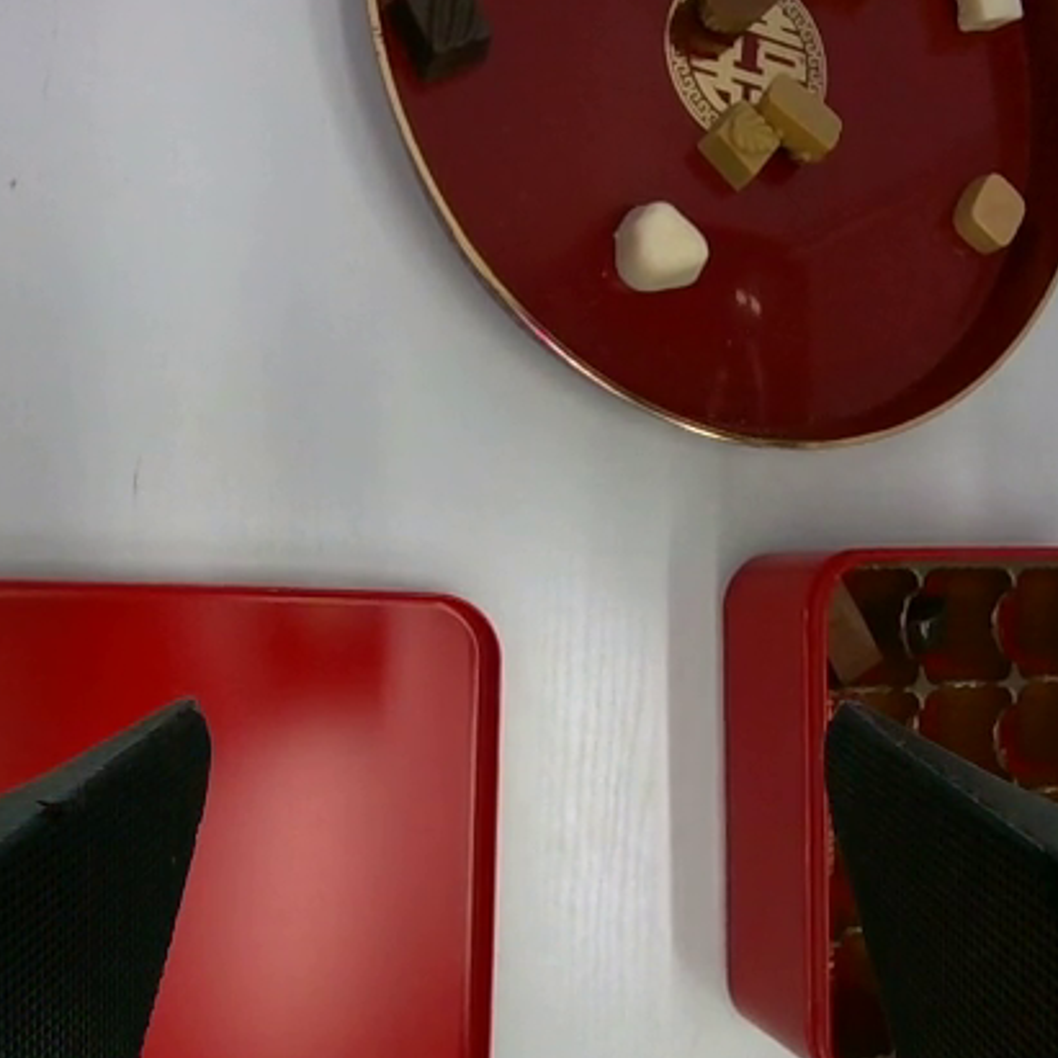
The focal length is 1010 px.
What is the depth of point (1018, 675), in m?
0.375
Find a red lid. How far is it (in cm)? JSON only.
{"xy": [320, 1020], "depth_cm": 32.8}
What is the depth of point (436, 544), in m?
0.342
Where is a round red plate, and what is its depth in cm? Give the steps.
Pixel: (840, 315)
Edge pixels: (731, 50), (731, 436)
Span in pixels = 436 - 50 = 386 px
Actual span ≈ 14.7 cm
Distance = focal length · actual span / span in pixels = 1010 · 14.7 / 386 = 38.5 cm
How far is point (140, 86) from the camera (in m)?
0.307
